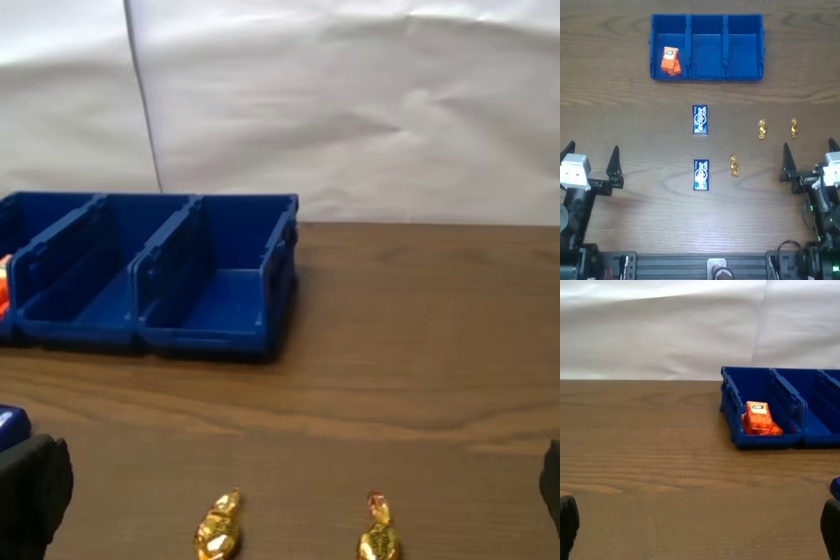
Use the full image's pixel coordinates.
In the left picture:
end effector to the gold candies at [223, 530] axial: 9.8 cm.
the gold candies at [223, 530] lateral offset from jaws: Left by 4.8 cm.
